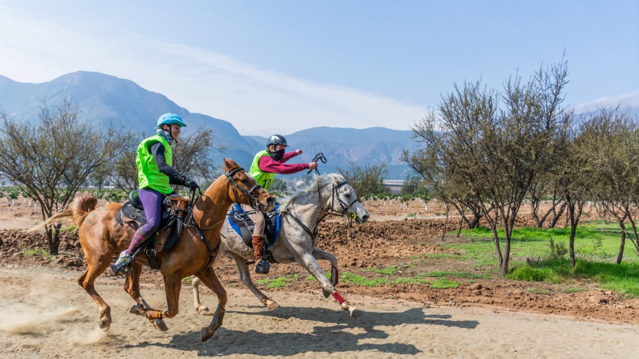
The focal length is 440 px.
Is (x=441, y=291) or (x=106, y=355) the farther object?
(x=441, y=291)

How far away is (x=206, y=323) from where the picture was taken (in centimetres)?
747

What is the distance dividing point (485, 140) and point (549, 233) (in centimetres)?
1590

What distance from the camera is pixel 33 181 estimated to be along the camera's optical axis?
528 inches

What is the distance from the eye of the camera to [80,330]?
6.88 metres

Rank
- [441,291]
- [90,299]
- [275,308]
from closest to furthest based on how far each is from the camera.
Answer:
[275,308] → [90,299] → [441,291]

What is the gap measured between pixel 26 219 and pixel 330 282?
27199 mm

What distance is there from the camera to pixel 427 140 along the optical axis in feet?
42.7

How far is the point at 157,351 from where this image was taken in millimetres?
6117

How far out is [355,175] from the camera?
26.4 metres

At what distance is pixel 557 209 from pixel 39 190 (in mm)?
47876

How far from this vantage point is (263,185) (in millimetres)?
7938

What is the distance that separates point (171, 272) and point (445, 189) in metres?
15.1

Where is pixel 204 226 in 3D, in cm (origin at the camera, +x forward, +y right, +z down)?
(613, -162, 66)

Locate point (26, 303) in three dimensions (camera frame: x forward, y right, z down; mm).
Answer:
(8180, -5473, 2331)

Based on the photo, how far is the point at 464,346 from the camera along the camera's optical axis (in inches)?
251

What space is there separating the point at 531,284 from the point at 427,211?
3754 cm

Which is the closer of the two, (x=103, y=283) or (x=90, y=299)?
(x=90, y=299)

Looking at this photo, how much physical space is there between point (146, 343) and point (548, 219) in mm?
37716

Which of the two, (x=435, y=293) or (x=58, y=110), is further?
(x=58, y=110)

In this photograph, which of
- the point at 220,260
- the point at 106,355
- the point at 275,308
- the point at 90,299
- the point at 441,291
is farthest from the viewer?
the point at 220,260

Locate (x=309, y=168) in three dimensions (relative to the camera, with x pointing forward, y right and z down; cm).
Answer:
(718, -16, -18)

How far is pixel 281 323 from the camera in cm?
756
